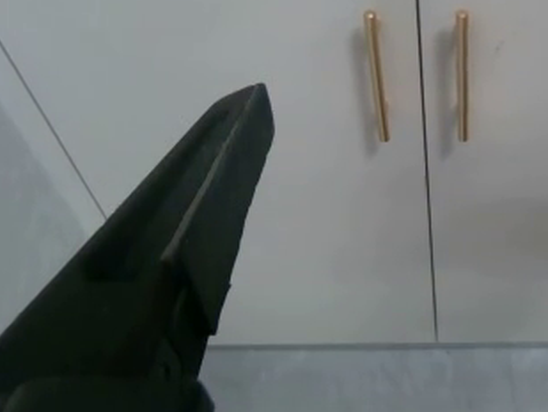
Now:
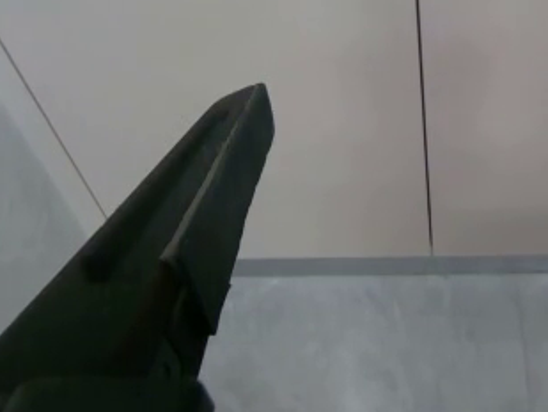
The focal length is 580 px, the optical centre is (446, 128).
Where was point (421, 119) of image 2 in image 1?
[429, 251]
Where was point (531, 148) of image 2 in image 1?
[519, 269]
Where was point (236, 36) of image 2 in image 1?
[282, 198]
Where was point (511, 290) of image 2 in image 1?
[504, 364]
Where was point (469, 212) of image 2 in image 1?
[468, 312]
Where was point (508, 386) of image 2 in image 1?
out of view
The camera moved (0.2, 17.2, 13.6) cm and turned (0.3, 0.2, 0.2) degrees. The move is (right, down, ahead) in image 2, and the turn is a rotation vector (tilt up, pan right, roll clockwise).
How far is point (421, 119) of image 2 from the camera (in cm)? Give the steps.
Match in image 1: (429, 251)
Lens distortion: small
Corrected for the turn = (429, 251) rotated by (-0.3, -0.2, -0.2) degrees = (427, 254)
Parallax in y = 254 − 119 = 135 px
Pixels from centre = 254 − 128 = 126 px
Depth = (focal length × move down − pixels from centre × move ahead) / parallax = (580 × 17.2 − 126 × 13.6) / 135 = (9976 − 1713.6) / 135 = 8262.4 / 135 = 61.2 cm
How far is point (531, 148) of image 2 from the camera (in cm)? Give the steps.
Match in image 1: (519, 269)
Lens distortion: small
Corrected for the turn = (519, 269) rotated by (-0.3, -0.2, -0.2) degrees = (518, 272)
Parallax in y = 272 − 148 = 124 px
Pixels from centre = 272 − 128 = 144 px
Depth = (focal length × move down − pixels from centre × move ahead) / parallax = (580 × 17.2 − 144 × 13.6) / 124 = (9976 − 1958.4) / 124 = 8017.6 / 124 = 64.7 cm
